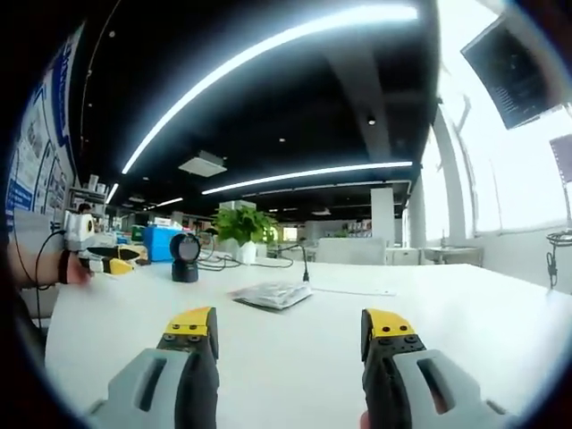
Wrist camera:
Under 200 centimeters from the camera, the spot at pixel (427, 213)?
no
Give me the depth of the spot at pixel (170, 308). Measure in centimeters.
approximately 25.5 centimeters
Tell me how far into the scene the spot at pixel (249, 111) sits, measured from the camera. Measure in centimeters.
approximately 250.2 centimeters
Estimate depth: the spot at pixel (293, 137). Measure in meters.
approximately 3.166 meters
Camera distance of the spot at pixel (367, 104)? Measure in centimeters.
approximately 213.3 centimeters
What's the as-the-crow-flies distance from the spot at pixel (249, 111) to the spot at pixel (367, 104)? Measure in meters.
approximately 1.744 meters
